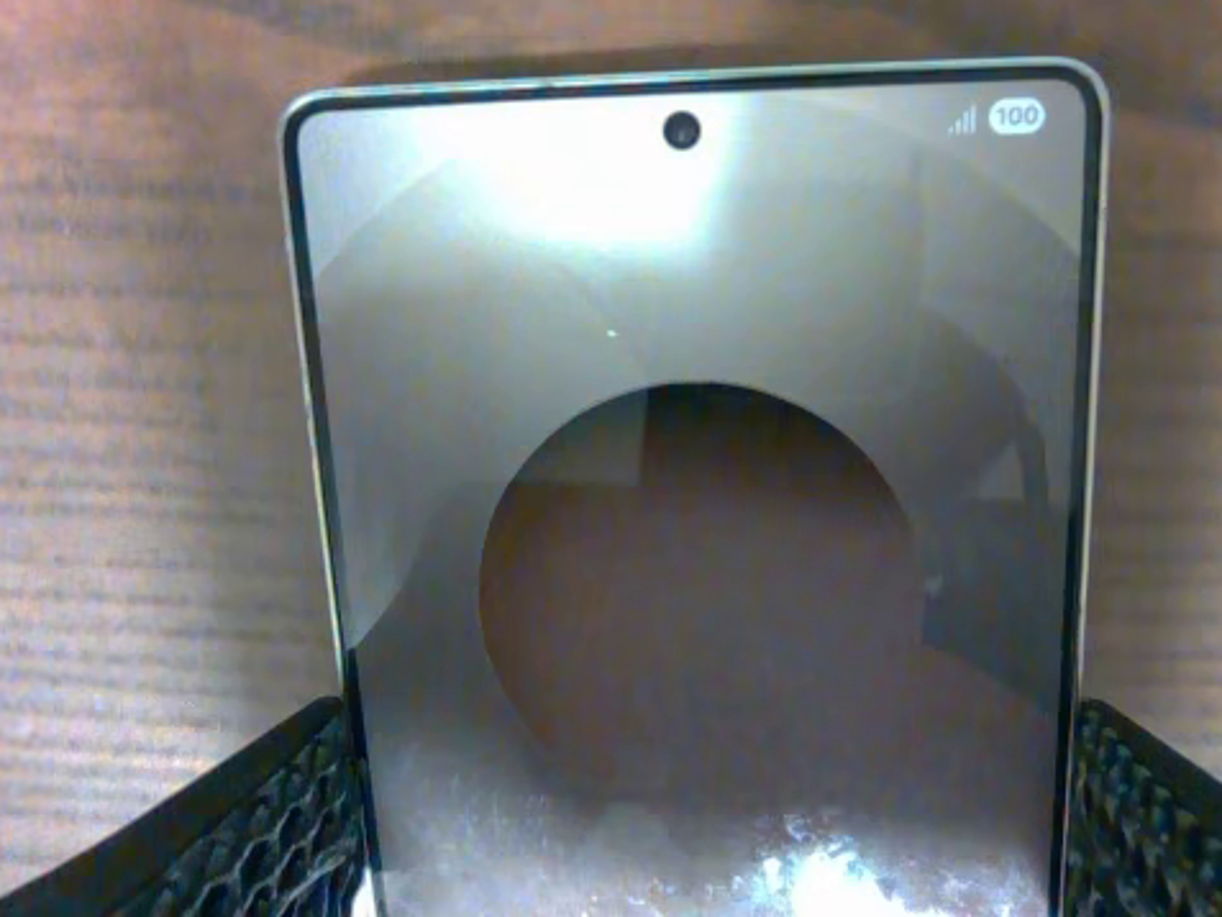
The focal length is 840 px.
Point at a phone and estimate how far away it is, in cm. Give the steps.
Pixel: (700, 300)
Opposite edges: (318, 486), (1087, 486)
Size in pixels = 1087 − 318 = 769 px
Physical size ≈ 8.1 cm
Distance = focal length × physical size / size in pixels = 840 × 8.1 / 769 = 8.8 cm
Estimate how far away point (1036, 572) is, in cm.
8.8
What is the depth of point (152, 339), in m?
0.086
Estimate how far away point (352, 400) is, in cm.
8.6
